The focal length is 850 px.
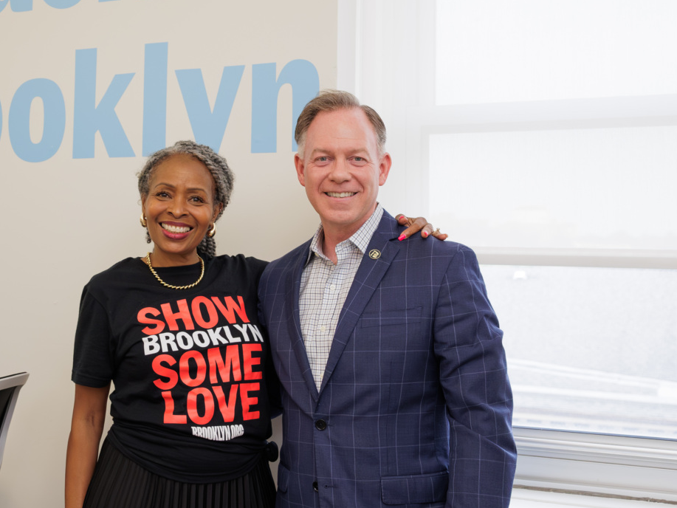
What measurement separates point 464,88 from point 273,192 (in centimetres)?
59

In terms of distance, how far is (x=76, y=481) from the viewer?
6.20ft

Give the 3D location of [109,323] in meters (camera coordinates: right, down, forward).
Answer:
(-0.51, 0.15, 1.84)

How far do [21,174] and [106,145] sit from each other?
1.01 feet

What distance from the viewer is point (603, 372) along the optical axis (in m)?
2.36

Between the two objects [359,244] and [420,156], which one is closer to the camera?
[359,244]

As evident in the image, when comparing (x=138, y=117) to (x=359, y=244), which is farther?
(x=138, y=117)

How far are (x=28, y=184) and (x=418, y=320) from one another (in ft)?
4.49

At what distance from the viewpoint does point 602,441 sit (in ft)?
7.68

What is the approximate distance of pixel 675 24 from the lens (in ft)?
7.40

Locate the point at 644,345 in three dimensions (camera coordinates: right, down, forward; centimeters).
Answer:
(75, 22, 234)

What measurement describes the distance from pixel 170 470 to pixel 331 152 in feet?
2.44

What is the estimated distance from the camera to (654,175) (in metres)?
2.25

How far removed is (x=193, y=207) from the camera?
1855 millimetres

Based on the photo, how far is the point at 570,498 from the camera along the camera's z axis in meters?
2.30

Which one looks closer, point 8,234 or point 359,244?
point 359,244

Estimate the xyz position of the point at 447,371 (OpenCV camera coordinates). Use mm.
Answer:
(199, 220, 1698)

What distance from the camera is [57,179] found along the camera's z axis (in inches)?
95.9

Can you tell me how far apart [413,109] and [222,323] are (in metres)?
0.89

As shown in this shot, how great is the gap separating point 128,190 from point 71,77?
0.40 metres

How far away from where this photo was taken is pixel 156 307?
1835mm
